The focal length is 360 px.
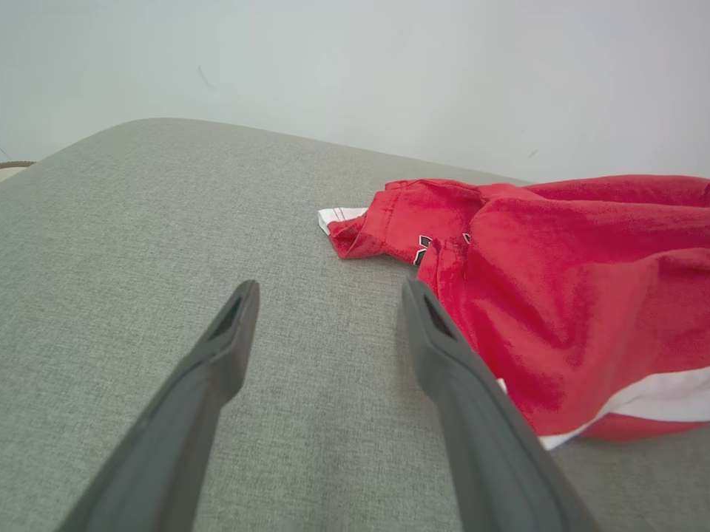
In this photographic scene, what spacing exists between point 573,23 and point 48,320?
0.673m

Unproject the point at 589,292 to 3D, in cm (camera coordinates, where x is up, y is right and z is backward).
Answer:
(-1.3, 11.8, -19.1)

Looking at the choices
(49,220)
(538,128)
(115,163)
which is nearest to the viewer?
(49,220)

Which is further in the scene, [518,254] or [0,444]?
[518,254]

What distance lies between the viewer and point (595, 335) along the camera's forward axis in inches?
6.89

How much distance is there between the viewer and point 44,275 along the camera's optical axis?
0.192m

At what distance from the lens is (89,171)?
285 mm

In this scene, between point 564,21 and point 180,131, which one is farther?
point 564,21

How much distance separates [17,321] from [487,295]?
0.840 feet

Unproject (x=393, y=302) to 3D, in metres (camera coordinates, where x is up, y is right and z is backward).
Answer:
(-0.022, 0.022, -0.221)

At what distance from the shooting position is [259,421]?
0.160 m

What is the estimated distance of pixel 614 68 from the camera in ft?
1.736

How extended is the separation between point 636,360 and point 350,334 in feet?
0.458

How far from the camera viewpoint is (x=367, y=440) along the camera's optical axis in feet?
0.537

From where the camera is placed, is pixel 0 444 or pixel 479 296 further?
pixel 479 296

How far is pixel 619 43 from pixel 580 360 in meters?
0.562

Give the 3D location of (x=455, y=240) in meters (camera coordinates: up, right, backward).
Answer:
(0.018, 0.068, -0.253)

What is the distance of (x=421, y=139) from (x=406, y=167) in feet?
0.736

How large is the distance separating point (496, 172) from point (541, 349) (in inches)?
19.91

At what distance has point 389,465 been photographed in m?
0.159

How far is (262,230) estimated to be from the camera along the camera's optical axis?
251mm

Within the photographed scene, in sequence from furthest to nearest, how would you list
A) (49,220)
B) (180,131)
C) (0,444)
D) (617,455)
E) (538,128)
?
(538,128), (180,131), (49,220), (617,455), (0,444)

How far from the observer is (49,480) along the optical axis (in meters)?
0.129
